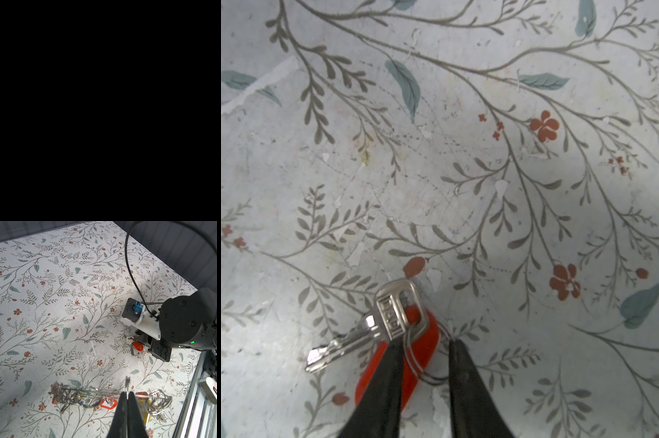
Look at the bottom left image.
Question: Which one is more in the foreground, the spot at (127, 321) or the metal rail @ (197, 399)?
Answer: the spot at (127, 321)

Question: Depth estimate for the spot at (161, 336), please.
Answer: 23.8cm

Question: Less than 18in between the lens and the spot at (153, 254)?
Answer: no

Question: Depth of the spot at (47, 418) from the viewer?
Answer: 25.4cm

